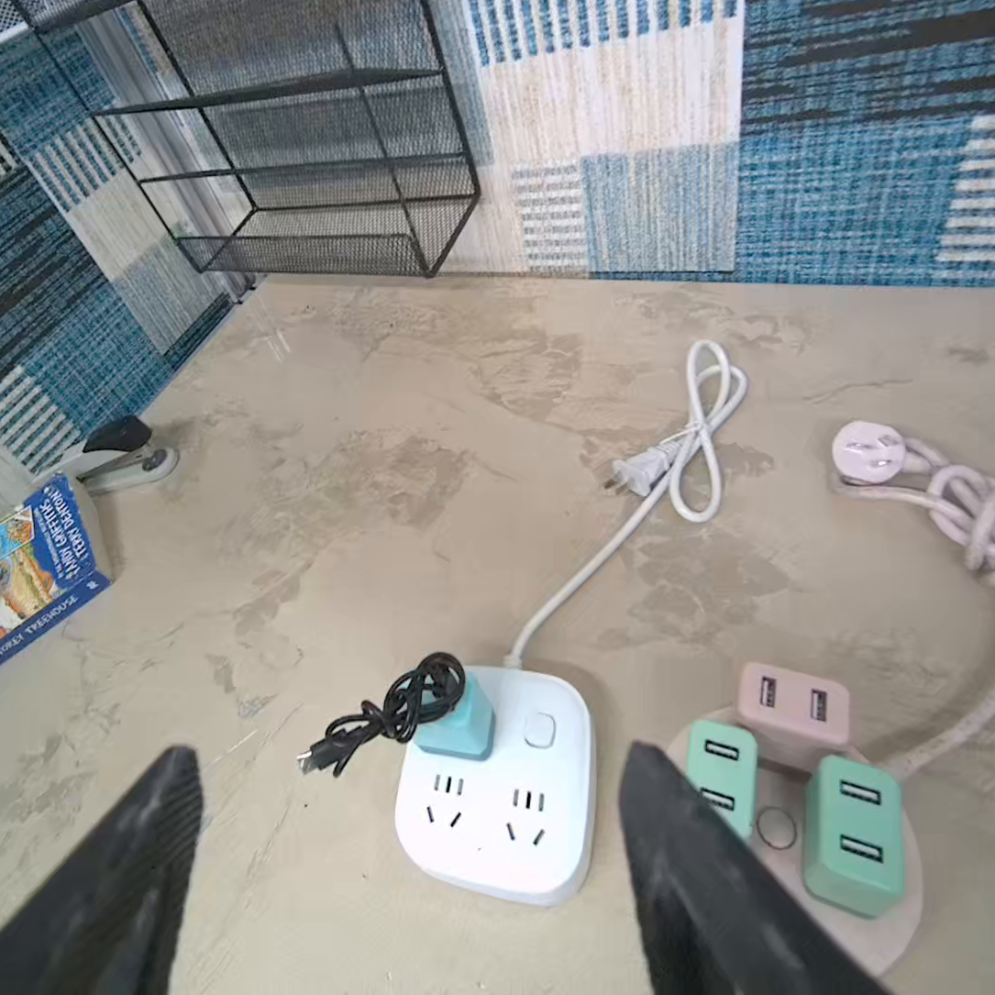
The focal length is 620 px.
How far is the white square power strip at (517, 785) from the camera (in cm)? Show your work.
Physical span ≈ 9.7 cm
Edge pixels: (402, 769), (591, 796)
Span in the image = sqrt((591 - 402)^2 + (796 - 769)^2) = 191 px
Depth = focal length * physical span / span in the image = 620 * 9.7 / 191 = 31.5 cm
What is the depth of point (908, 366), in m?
0.428
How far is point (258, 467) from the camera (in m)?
0.588
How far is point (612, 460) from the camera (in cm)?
45.7
